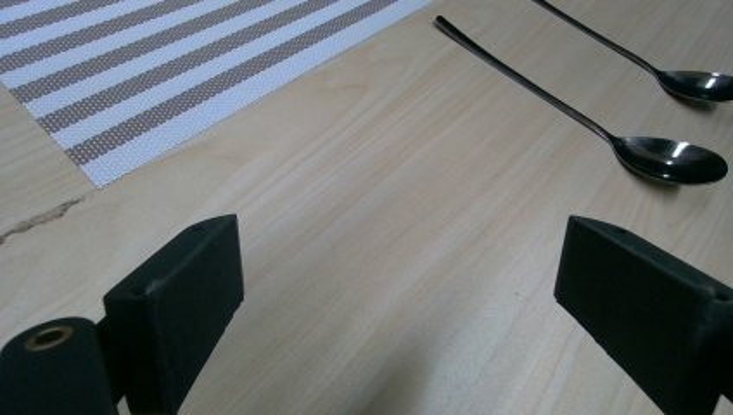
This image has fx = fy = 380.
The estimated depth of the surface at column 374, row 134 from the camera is 0.192 meters.
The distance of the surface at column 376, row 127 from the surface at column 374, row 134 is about 0.005 meters.
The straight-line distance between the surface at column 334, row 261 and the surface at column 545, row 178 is 0.120 meters.
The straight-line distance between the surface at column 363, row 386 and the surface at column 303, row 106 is 0.134 meters.
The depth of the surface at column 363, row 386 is 0.131 meters.
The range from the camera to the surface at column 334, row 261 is 0.153 meters.
